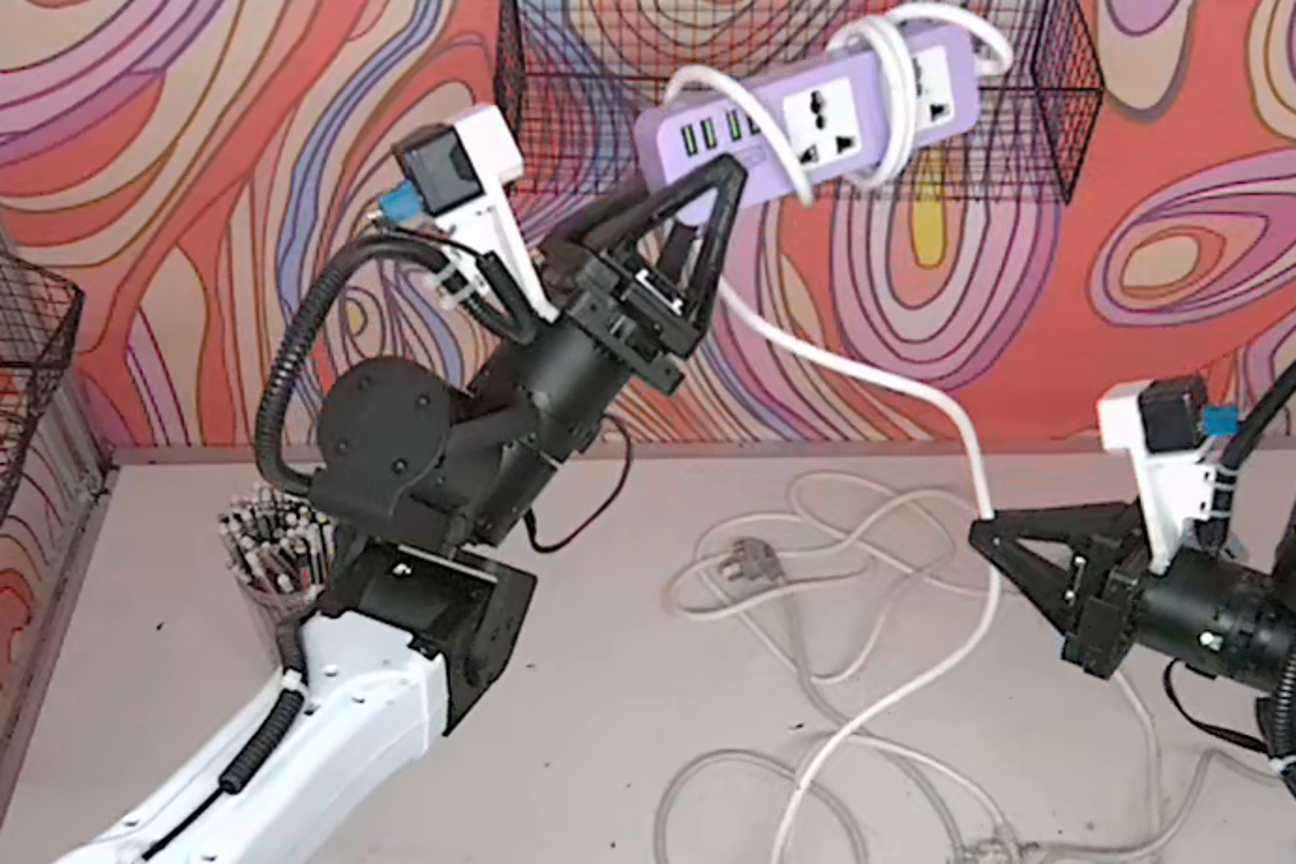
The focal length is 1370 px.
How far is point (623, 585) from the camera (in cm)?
111.2
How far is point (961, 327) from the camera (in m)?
1.177
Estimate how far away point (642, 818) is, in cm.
99.2
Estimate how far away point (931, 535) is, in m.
1.155
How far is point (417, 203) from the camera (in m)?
0.578
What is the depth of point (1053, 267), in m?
1.126
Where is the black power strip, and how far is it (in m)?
(843, 786), 1.012 m
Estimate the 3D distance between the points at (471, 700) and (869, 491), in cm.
61.7
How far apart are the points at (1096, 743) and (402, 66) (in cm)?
71.0
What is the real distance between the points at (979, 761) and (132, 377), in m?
0.787
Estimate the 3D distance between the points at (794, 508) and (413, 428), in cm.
64.7
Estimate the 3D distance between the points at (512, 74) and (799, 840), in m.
0.569
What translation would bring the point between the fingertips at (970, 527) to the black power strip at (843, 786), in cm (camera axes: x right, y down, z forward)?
-4.2, 18.0, 25.3
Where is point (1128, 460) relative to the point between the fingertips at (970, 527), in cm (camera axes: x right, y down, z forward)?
6.0, -2.9, -8.6
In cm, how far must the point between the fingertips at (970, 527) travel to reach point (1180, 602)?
12.3
